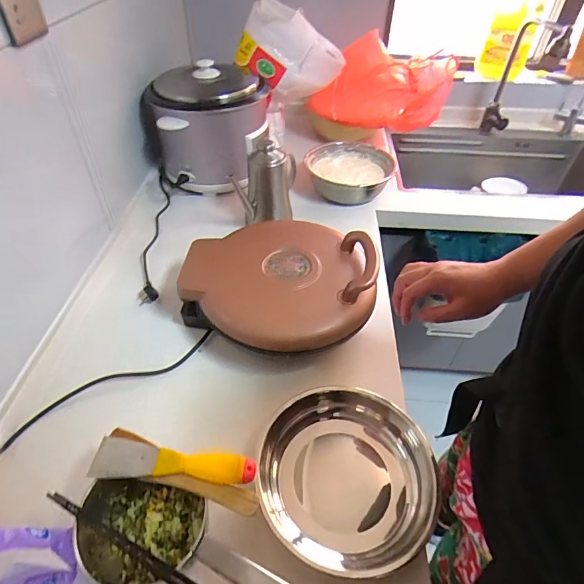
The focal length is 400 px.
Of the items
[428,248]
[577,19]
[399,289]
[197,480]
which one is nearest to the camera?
[197,480]

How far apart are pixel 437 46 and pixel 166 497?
1.905 metres

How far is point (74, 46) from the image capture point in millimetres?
838

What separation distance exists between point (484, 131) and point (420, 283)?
1.175m

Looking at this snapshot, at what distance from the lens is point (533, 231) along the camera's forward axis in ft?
3.485

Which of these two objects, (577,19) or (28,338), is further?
(577,19)

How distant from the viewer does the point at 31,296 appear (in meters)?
0.829

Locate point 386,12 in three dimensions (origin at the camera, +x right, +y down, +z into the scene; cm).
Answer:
(31.2, -93.0, 132.0)

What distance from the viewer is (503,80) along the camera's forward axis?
1.313 m

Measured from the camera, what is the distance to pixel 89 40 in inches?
32.43

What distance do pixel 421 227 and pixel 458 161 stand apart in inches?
22.73

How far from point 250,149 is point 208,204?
0.182 m

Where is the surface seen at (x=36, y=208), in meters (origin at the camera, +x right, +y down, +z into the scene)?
(-0.521, -0.171, 0.794)

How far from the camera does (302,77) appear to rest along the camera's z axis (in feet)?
3.685

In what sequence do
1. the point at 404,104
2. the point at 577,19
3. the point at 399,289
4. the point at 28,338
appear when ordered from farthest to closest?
the point at 577,19 → the point at 404,104 → the point at 28,338 → the point at 399,289

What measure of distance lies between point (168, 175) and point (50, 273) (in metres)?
0.403

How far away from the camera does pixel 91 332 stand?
0.735 m

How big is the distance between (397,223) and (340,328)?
529 millimetres

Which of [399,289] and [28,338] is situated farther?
[28,338]

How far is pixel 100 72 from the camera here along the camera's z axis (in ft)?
3.238

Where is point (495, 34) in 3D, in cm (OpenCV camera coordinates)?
(67.2, -85.2, 132.6)

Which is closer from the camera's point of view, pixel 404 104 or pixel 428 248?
pixel 428 248

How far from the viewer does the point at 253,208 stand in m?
0.922
